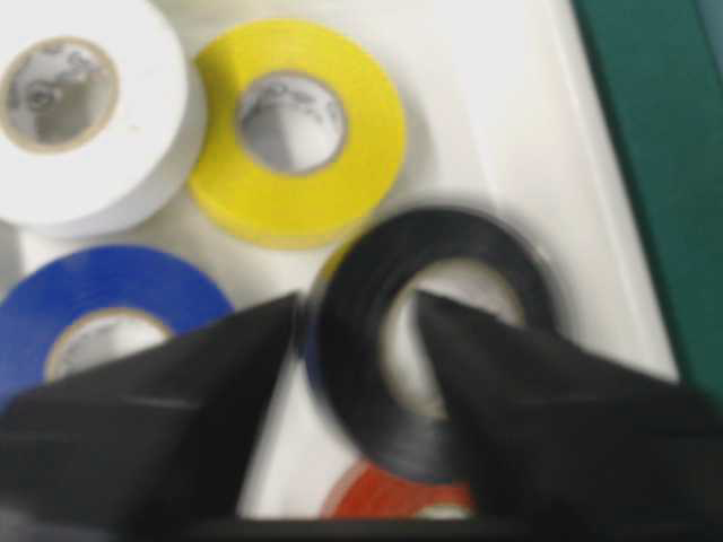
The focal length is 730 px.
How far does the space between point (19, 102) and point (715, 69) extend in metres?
0.261

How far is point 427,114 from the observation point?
0.264 metres

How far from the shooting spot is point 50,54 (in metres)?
0.215

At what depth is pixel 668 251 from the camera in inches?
10.73

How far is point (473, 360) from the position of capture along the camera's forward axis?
0.133 metres

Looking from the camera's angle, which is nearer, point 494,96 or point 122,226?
point 122,226

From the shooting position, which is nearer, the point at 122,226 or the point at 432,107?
the point at 122,226

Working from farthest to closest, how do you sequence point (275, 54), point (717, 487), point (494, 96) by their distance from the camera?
point (494, 96)
point (275, 54)
point (717, 487)

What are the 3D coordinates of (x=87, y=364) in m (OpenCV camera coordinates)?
(-0.037, 0.011, 0.101)

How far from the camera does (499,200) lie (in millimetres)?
262

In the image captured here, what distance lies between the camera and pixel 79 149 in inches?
8.13

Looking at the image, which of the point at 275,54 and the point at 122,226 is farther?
the point at 275,54

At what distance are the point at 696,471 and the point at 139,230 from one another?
0.636 feet

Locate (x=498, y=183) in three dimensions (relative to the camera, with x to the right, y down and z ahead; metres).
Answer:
(0.051, -0.035, 0.262)

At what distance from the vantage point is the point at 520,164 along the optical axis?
0.842 feet

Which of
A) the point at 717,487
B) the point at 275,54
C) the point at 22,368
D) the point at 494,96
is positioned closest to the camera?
the point at 717,487

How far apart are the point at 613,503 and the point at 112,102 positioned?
0.592ft

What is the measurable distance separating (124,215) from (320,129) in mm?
68

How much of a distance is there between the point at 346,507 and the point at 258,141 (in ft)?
0.381

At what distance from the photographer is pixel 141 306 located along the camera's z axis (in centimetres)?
21.2

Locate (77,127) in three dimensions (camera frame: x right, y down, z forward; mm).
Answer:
(-84, -47, 222)

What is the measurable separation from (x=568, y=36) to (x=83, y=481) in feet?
0.710

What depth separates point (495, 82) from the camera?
26.1 centimetres
